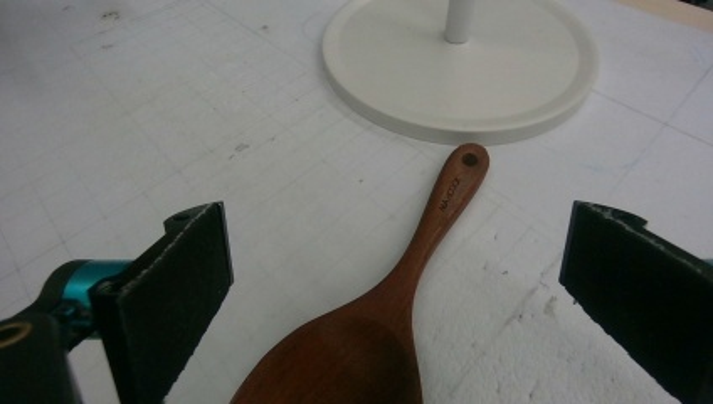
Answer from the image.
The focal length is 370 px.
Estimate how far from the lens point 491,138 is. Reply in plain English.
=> 22.9cm, roughly.
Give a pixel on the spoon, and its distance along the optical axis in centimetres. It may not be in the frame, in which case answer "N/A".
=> 382,303, 16.0cm
